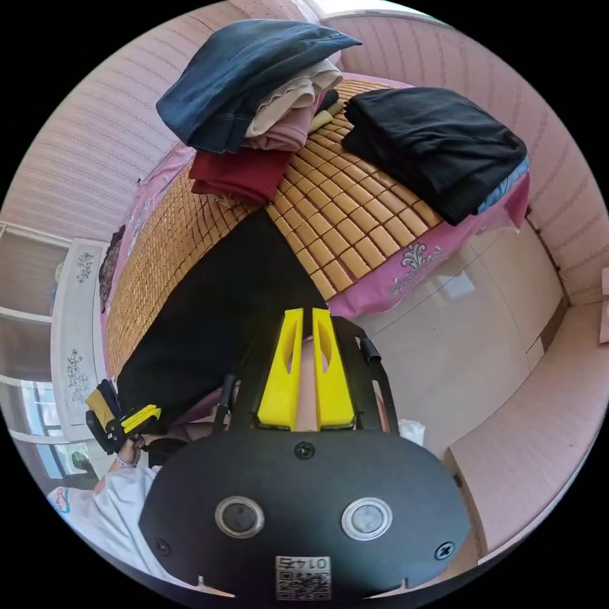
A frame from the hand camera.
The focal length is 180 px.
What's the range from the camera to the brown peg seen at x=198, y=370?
I can't find the brown peg in this picture.

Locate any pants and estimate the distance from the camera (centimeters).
x=216, y=318, 32 cm

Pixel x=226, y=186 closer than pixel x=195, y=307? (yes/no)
yes

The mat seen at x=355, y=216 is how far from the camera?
23 cm, roughly.

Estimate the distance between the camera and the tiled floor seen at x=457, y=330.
The camera is 59 cm from the tiled floor seen at x=457, y=330.

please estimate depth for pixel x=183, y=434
Roughly 53 cm.

